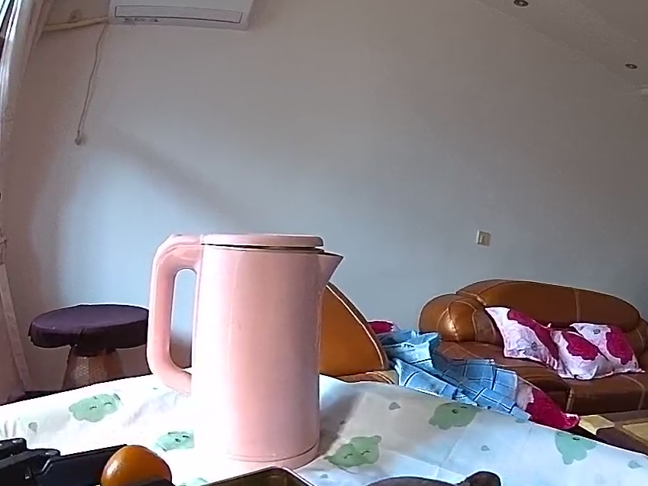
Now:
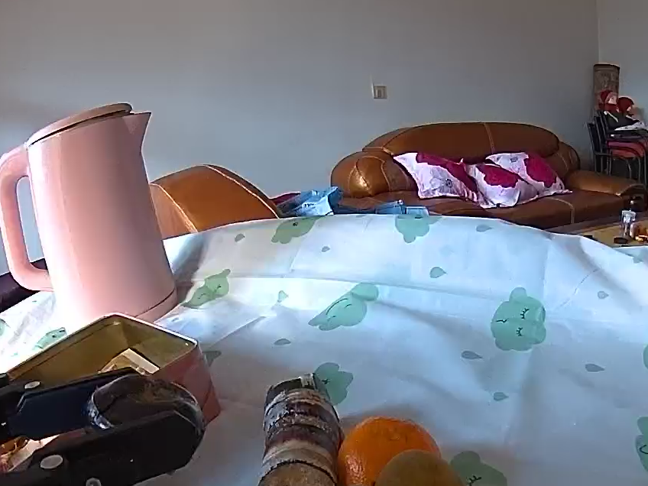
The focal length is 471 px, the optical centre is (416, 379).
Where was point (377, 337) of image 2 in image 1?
out of view
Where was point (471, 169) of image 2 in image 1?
[556, 335]
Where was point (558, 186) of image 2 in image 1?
[633, 365]
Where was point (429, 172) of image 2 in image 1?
[518, 331]
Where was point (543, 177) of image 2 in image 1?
[621, 353]
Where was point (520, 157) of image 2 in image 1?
[603, 330]
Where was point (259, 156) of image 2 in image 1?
[359, 274]
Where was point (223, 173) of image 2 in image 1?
[333, 292]
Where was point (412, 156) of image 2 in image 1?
[503, 311]
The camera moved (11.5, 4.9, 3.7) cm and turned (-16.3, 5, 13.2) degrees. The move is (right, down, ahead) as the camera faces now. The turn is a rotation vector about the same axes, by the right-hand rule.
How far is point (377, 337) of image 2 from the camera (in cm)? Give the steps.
In image 1: out of view, so can't triangulate
Estimated depth ~ 35.3 cm
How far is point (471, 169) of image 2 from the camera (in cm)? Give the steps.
In image 1: (556, 335)
Lens distortion: too large to triangulate
Estimated depth ~ 252.1 cm
